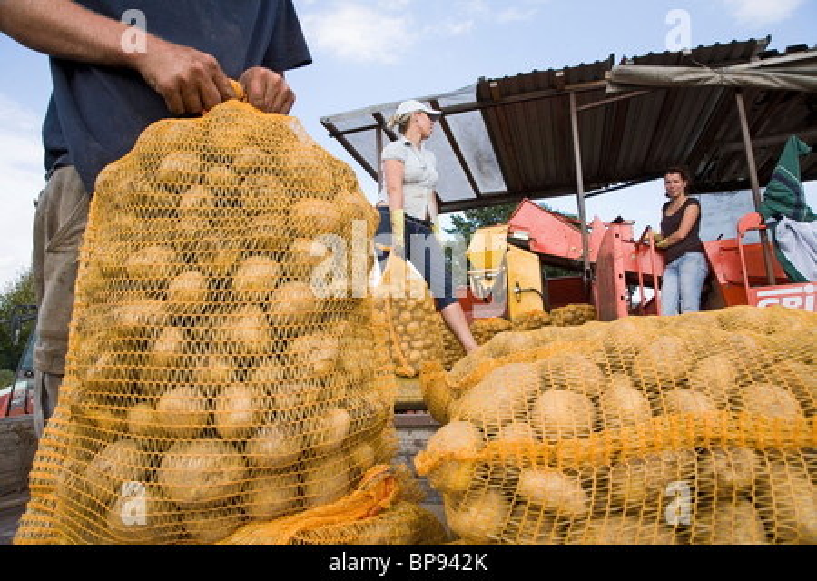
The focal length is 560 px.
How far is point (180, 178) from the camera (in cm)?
173.3
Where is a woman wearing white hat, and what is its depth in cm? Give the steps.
Pixel: (418, 211)
Edges: (398, 108), (465, 351)
Apparent size = sqrt((465 - 398)^2 + (351 - 108)^2) = 252 px
Real size ≈ 155.5 cm
Depth = focal length * real size / apparent size = 560 * 155.5 / 252 = 345.6 cm
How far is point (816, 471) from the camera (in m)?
1.443
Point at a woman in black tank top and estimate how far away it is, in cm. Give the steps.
Pixel: (681, 247)
Edges: (679, 167), (683, 311)
Apparent size = sqrt((683 - 679)^2 + (311 - 167)^2) = 144 px
Real size ≈ 109.4 cm
Depth = focal length * real size / apparent size = 560 * 109.4 / 144 = 425.4 cm
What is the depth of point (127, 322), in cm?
158.4
